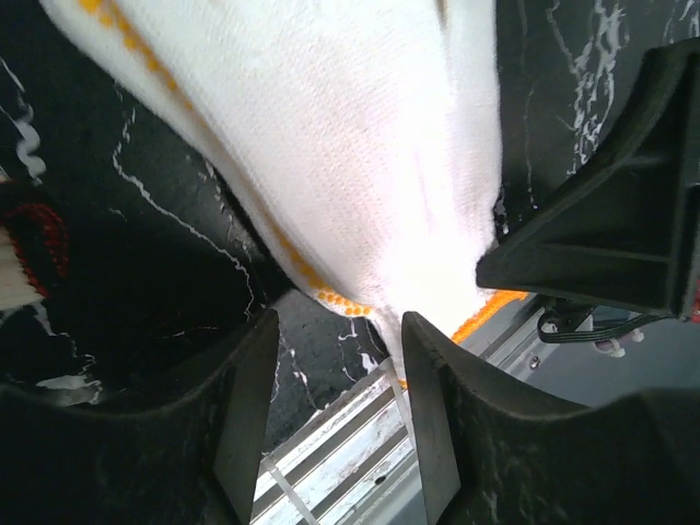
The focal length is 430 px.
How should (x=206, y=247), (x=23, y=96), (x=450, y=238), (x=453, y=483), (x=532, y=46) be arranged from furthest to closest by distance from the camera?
(x=532, y=46)
(x=450, y=238)
(x=206, y=247)
(x=23, y=96)
(x=453, y=483)

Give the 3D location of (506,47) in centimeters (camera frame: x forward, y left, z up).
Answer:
(21.4, -8.3, 11.0)

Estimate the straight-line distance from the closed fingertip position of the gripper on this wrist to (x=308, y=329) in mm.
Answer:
35

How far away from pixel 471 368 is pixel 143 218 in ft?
0.347

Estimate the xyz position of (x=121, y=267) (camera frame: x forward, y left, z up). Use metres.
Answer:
(0.133, 0.069, 0.000)

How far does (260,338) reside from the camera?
0.117 m

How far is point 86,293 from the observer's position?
12.9cm

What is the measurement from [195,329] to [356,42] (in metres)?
0.113

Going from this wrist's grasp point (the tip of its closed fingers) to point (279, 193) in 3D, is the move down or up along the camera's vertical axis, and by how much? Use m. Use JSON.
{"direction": "up", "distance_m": 0.042}

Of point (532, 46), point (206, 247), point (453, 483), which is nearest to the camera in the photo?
point (453, 483)

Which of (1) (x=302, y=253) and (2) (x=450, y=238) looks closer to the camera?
(1) (x=302, y=253)

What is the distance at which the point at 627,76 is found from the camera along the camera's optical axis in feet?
0.955

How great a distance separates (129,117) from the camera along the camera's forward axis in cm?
12.5

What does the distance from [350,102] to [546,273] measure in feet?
0.402

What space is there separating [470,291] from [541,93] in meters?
0.123

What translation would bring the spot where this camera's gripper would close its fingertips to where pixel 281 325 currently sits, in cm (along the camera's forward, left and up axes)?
(2.3, 2.3, -0.5)

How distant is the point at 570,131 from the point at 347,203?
19.0cm

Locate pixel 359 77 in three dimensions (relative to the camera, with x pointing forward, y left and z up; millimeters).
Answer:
(145, -6, 64)

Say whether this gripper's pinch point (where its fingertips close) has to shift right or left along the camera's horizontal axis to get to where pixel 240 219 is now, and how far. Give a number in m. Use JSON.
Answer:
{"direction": "left", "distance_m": 0.035}

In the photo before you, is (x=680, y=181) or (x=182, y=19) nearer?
(x=182, y=19)

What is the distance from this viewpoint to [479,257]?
0.687 ft

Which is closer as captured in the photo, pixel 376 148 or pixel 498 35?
pixel 376 148

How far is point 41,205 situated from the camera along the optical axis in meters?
0.102

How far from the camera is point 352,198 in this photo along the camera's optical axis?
0.501 feet

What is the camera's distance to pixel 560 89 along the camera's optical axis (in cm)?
24.9

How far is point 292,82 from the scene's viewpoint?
132 mm

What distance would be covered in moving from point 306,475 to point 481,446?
0.518 feet
